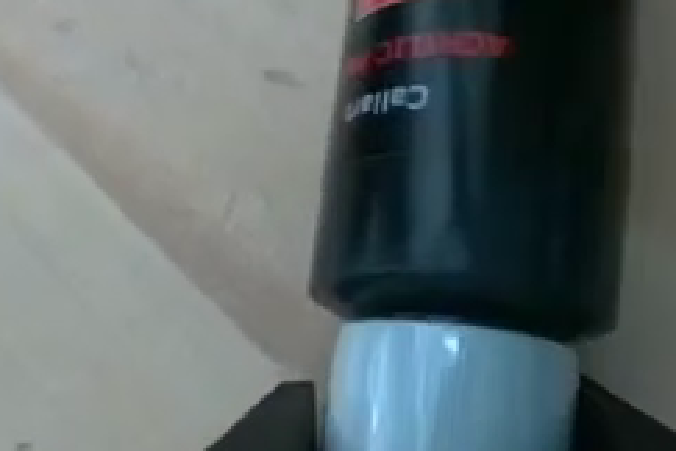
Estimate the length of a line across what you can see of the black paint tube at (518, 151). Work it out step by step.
True span ≈ 3.1 cm
Edge pixels: (333, 134), (627, 161)
Span in the image = sqrt((627 - 333)^2 + (161 - 134)^2) = 295 px
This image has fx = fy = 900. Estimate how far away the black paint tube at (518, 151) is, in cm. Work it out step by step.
Distance = focal length * true span / span in the image = 900 * 3.1 / 295 = 9.5 cm
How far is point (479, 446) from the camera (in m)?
0.085
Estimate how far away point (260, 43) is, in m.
0.127
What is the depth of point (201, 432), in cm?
11.4
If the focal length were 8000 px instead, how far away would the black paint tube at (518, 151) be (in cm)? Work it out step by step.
Distance = focal length * true span / span in the image = 8000 * 3.1 / 295 = 84.1 cm
